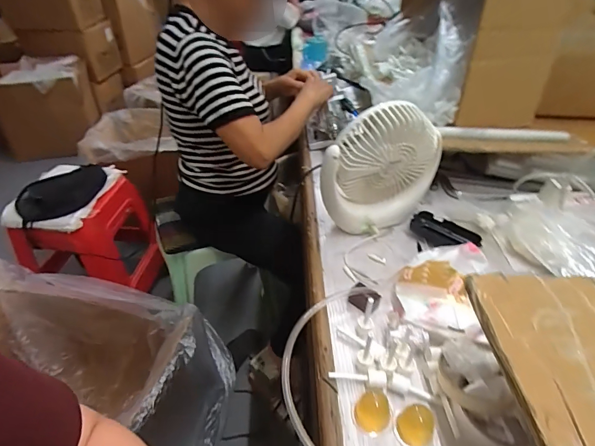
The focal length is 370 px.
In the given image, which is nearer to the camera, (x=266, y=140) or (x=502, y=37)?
(x=502, y=37)

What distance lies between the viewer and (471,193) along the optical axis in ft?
2.453

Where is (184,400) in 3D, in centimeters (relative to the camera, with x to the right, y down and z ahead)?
(-25.4, 39.7, 83.9)

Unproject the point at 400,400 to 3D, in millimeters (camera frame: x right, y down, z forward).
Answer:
(116, 199, 424)

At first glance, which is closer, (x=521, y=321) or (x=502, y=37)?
(x=521, y=321)

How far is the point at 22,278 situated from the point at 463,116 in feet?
3.591

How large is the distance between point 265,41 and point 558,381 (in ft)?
7.105

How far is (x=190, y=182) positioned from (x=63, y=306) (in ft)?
1.324

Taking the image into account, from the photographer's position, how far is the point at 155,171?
127.1cm

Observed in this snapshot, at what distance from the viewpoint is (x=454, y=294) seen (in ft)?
1.713

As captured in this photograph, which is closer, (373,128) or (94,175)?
(373,128)

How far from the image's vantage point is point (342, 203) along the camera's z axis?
23.97 inches

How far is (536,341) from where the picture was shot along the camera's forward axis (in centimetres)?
31.8

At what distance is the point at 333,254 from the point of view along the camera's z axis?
2.005 ft

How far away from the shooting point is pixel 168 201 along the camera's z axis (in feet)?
3.701

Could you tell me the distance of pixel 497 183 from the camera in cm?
77.9

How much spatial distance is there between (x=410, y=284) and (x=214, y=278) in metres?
1.094

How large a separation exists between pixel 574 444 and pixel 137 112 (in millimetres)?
1869

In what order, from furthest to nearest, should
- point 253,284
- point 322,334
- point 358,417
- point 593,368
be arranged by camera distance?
point 253,284, point 322,334, point 358,417, point 593,368

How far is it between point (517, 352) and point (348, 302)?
0.799 ft

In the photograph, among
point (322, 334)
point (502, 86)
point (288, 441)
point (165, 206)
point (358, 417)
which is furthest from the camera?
point (165, 206)

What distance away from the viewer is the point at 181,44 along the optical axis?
71.7 centimetres

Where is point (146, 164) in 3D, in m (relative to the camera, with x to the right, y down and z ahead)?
(-0.529, -0.207, 1.299)
